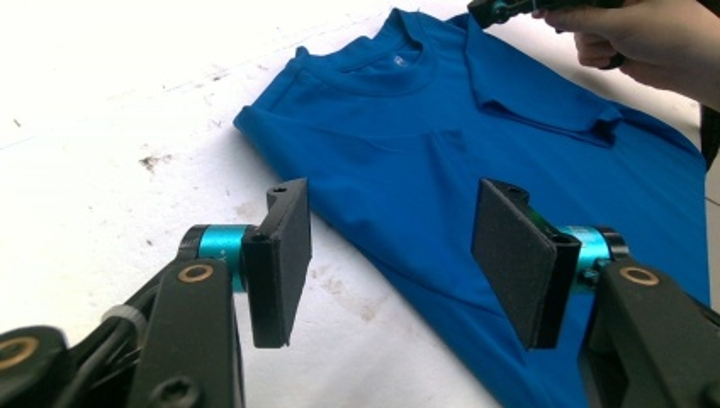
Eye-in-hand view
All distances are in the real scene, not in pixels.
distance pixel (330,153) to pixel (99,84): 0.126 m
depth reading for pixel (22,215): 0.138 m
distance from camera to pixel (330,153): 0.197 m
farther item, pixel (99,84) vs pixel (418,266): pixel (99,84)
